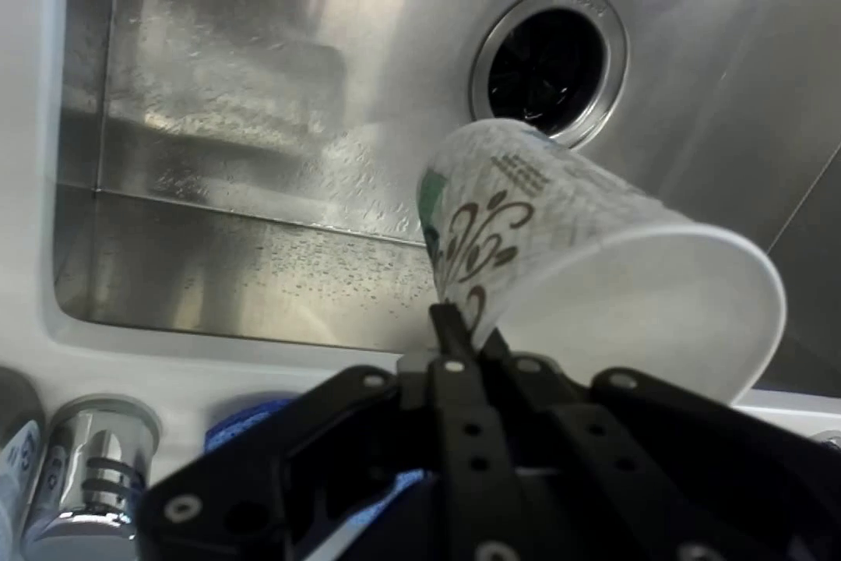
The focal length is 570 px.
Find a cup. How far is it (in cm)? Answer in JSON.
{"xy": [607, 283], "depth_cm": 19.2}
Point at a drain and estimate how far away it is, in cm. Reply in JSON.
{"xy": [552, 57], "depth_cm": 40.6}
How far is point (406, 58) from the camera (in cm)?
36.5
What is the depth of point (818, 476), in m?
0.093
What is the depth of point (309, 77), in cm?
35.7
